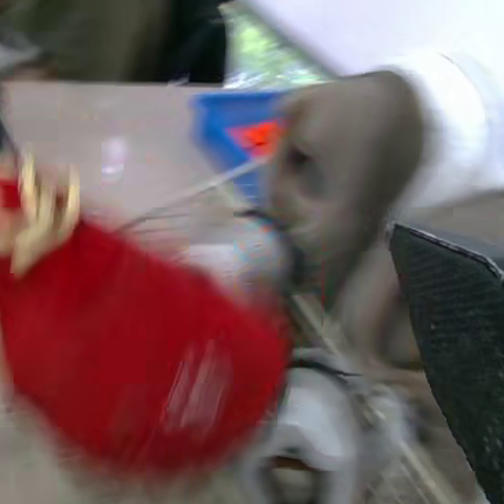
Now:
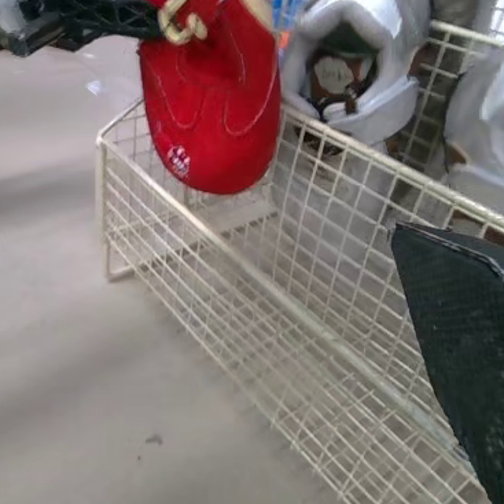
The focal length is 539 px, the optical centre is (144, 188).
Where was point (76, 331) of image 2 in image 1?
out of view
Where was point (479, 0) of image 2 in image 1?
[332, 292]
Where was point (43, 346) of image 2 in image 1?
out of view
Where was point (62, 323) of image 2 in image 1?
out of view
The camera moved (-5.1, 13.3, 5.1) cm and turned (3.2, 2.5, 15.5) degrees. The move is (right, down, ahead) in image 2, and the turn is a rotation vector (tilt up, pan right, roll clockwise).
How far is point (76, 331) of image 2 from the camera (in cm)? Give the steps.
Match in image 1: out of view, so can't triangulate
Depth ≈ 30.9 cm
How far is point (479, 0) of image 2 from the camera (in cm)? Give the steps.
Match in image 1: (332, 292)
Lens distortion: too large to triangulate
Depth ≈ 24.6 cm
